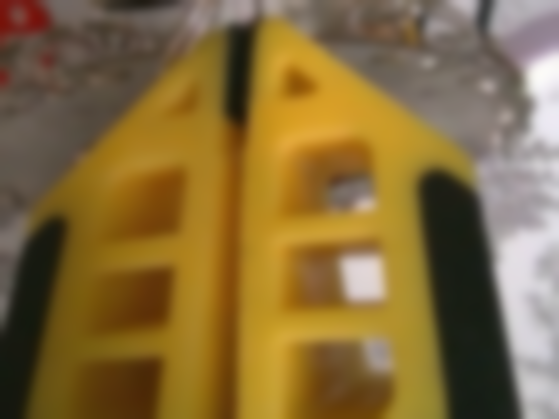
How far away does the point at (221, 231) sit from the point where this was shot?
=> 7.3 centimetres
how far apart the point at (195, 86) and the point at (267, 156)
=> 1.7 centimetres
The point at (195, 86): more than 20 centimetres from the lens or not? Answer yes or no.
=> No
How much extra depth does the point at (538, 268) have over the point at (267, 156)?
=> 16.3 centimetres
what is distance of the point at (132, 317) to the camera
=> 7.7 centimetres
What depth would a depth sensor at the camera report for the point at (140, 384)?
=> 7.8 centimetres
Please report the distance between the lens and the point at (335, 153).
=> 7.7 centimetres
